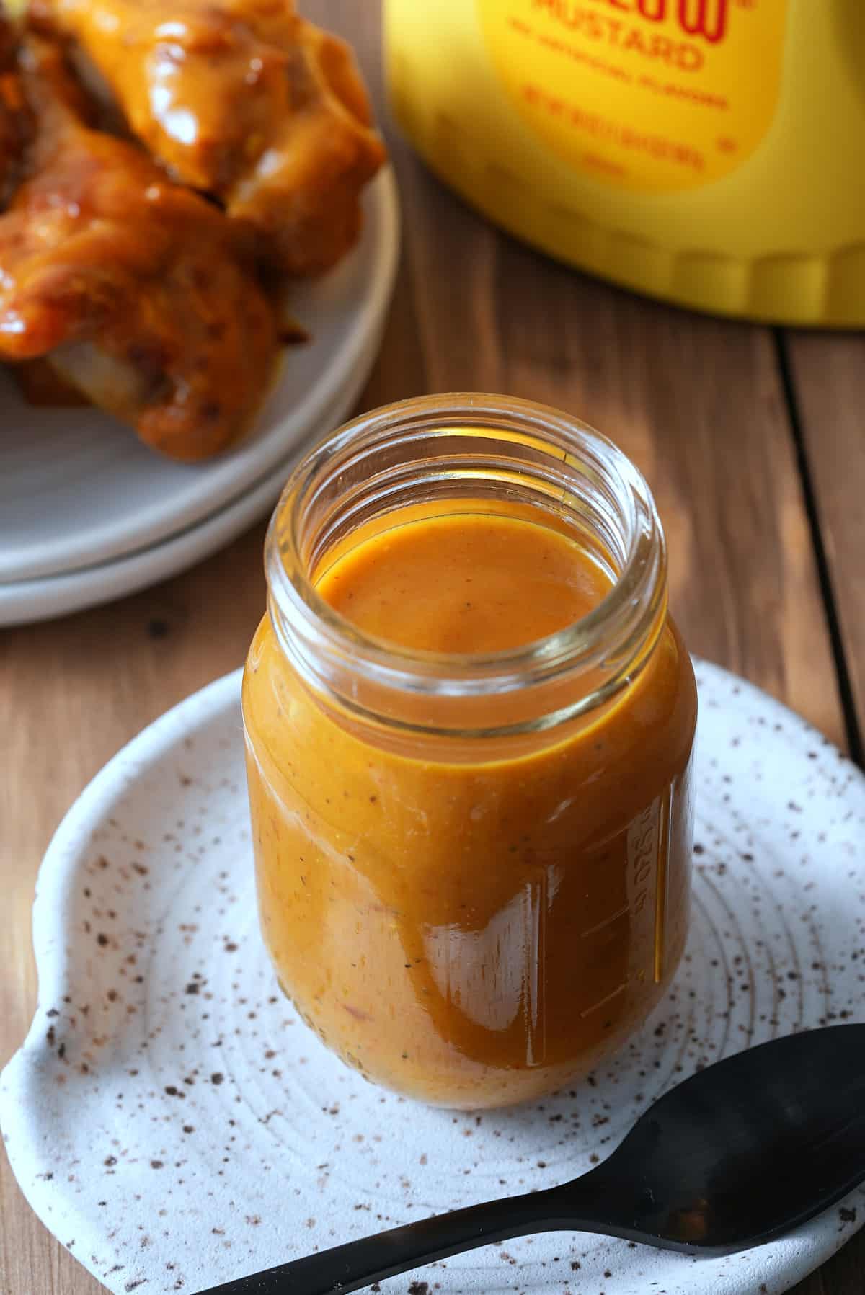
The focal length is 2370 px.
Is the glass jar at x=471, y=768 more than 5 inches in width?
Nope
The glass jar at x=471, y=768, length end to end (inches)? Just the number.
5.1
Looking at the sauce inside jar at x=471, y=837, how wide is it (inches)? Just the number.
3.2
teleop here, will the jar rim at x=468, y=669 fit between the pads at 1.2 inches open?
Nope
